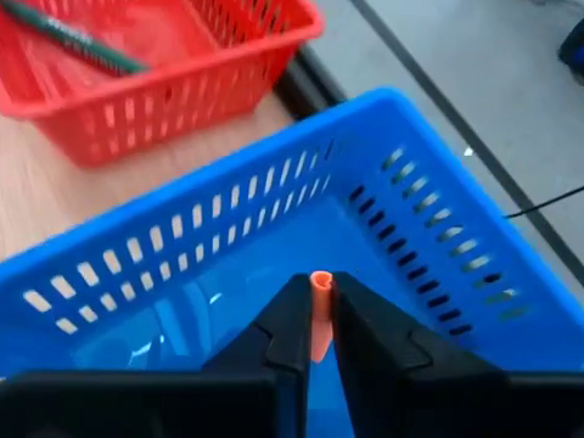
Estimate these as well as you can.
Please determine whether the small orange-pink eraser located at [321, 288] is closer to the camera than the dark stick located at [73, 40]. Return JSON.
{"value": true}

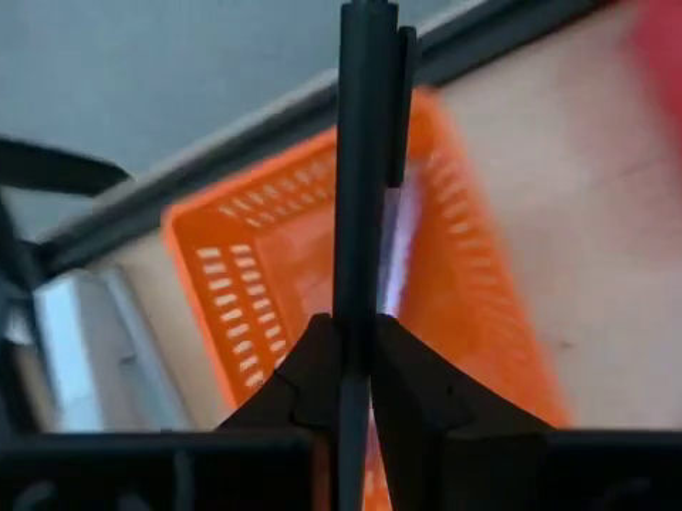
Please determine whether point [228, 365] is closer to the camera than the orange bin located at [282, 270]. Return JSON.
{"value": true}

